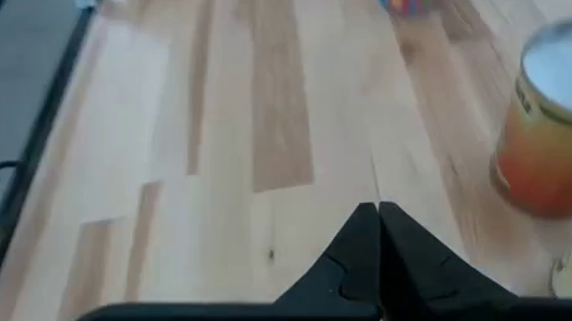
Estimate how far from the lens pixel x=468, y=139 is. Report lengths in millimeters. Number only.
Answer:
282
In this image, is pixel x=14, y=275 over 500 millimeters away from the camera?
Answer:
nope
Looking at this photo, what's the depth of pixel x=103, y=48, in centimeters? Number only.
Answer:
44.8
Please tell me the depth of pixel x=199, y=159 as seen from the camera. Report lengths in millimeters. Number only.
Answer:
331
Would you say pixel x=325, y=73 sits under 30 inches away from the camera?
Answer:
yep
